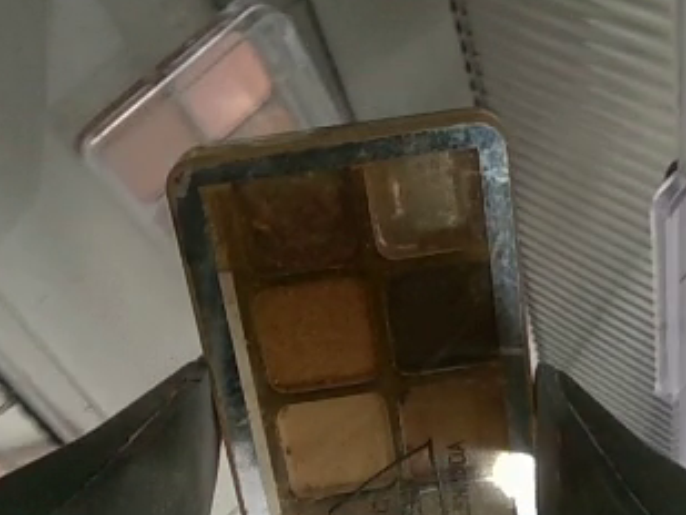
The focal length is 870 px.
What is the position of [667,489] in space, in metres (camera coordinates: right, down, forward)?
(0.033, 0.024, 0.086)

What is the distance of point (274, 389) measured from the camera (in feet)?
0.45

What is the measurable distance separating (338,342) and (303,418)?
14 mm

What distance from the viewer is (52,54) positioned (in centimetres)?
23.1

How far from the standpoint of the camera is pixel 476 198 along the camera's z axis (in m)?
0.13

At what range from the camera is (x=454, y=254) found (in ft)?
0.43

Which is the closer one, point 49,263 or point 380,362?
point 380,362

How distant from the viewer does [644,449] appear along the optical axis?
99 millimetres

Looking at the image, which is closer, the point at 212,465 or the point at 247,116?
the point at 212,465

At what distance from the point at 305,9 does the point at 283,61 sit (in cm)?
2.5

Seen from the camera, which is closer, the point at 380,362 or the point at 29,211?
the point at 380,362

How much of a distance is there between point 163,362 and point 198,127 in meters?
0.14

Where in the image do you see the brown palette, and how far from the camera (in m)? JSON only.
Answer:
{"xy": [369, 471], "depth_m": 0.141}

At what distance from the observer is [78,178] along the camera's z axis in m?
0.25

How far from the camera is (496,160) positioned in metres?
0.13

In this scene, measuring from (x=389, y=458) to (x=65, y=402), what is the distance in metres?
0.18

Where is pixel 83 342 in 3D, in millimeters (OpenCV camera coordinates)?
(-82, 27, 281)

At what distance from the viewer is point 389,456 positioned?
0.14 m
